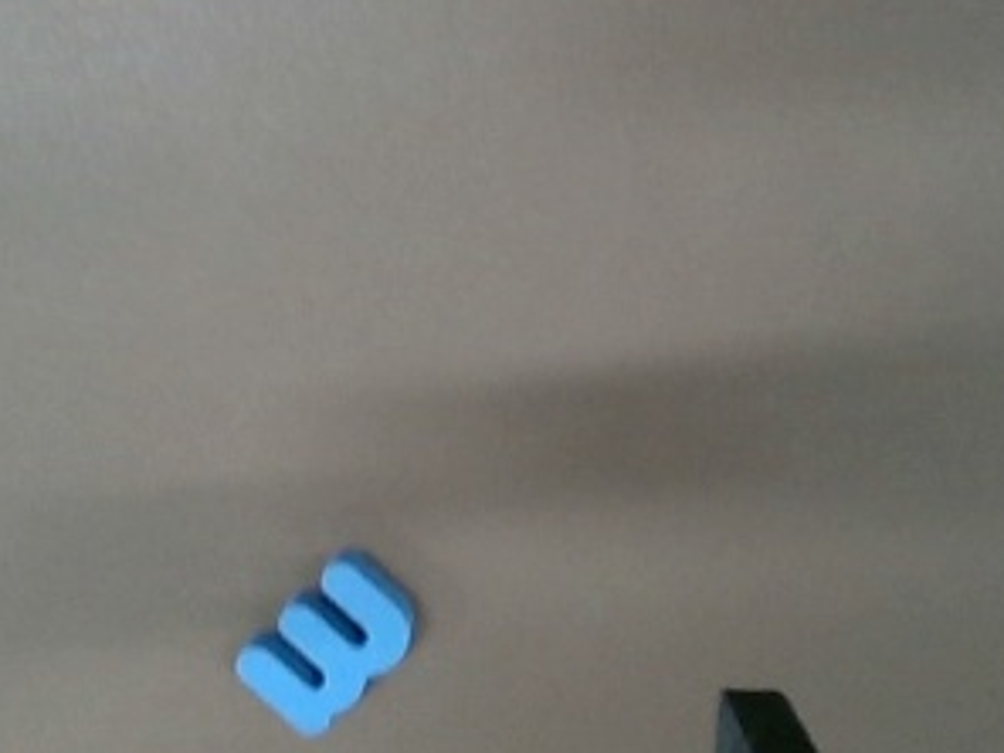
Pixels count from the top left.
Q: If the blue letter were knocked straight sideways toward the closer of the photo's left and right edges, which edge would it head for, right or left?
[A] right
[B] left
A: B
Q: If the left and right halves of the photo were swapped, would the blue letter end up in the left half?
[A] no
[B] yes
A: A
